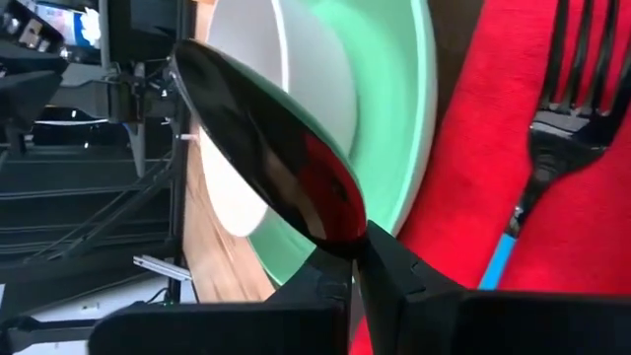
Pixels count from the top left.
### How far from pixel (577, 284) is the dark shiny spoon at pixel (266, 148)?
118mm

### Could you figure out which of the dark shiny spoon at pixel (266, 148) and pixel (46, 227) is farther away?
pixel (46, 227)

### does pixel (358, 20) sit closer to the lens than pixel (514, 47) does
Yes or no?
no

